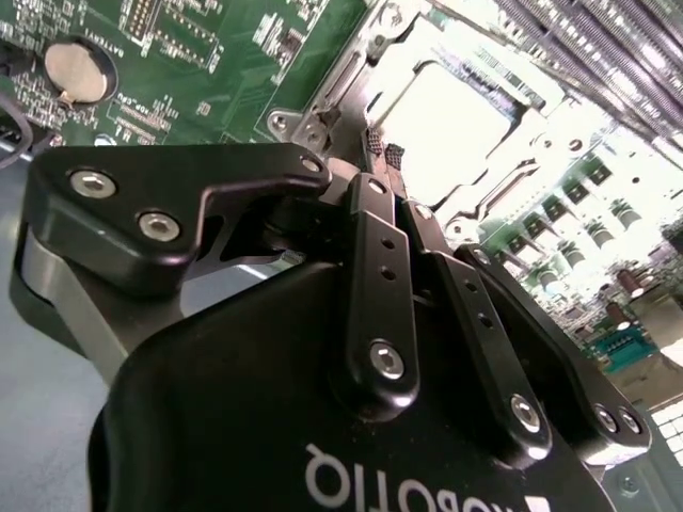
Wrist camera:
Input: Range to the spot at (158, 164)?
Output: about 87 millimetres
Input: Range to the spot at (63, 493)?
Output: about 242 millimetres
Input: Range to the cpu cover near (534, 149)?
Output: about 152 millimetres
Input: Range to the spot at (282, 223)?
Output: about 116 millimetres
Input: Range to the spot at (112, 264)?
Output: about 71 millimetres
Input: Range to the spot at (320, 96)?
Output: about 143 millimetres
